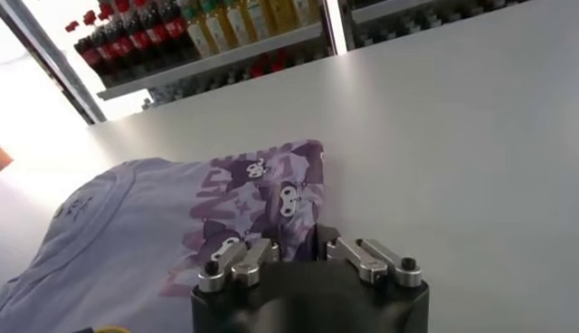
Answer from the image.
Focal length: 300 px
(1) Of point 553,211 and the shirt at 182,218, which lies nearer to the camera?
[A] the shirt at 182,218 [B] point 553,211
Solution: B
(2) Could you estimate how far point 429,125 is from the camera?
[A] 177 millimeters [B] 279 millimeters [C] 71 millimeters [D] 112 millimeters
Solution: B
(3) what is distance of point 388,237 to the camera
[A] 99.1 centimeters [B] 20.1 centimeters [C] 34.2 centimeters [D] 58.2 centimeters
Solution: B
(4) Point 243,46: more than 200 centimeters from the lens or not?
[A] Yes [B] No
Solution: B
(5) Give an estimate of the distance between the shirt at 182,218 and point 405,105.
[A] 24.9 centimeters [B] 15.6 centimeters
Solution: A
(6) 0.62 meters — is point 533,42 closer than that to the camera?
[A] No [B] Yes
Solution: B
